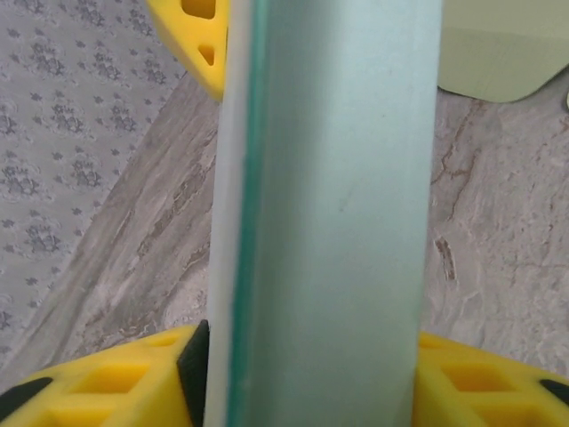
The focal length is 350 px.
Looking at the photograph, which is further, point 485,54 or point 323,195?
point 485,54

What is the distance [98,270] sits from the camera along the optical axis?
414mm

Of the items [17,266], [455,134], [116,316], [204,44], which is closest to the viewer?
[204,44]

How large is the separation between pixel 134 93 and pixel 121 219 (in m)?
0.28

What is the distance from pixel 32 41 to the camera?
0.50 meters

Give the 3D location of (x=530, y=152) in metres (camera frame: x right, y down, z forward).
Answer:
(0.125, -0.032, 0.178)

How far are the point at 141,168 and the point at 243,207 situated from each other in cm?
49.6

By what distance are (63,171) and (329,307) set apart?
0.59 meters

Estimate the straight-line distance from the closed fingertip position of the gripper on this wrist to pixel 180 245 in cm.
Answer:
26.2

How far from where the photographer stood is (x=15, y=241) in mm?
478

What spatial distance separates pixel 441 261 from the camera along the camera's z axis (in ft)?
0.58

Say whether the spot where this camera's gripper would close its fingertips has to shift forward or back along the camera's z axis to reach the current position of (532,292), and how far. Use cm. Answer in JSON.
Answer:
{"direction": "forward", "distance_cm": 5.4}

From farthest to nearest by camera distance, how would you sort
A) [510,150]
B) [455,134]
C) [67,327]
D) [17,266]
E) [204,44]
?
[17,266] → [67,327] → [455,134] → [510,150] → [204,44]

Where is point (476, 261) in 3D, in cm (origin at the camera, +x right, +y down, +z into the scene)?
(9.0, 2.3, 16.6)

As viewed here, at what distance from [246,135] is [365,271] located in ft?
0.10

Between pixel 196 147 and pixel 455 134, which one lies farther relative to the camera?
pixel 196 147

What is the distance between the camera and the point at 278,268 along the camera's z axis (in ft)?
0.20

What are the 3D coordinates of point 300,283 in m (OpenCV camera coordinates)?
(0.002, 0.012, 0.060)

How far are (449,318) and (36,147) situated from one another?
1.889ft

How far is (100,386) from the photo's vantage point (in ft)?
0.22

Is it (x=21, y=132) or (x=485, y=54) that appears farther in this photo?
(x=21, y=132)

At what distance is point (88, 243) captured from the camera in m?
0.48

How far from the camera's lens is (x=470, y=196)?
18.6 cm

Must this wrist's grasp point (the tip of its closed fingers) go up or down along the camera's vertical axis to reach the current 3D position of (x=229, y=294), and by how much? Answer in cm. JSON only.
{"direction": "up", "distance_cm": 2.0}

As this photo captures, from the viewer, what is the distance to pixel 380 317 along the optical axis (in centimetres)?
6.2

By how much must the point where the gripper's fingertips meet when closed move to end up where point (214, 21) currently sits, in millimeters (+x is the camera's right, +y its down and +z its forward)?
(-24, -95, 14)

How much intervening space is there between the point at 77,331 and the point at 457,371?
402mm
